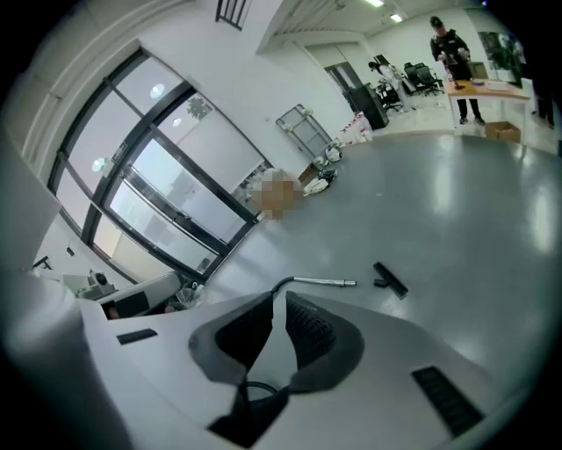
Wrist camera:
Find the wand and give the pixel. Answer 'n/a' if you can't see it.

x=325, y=282

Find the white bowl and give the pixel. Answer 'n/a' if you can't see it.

n/a

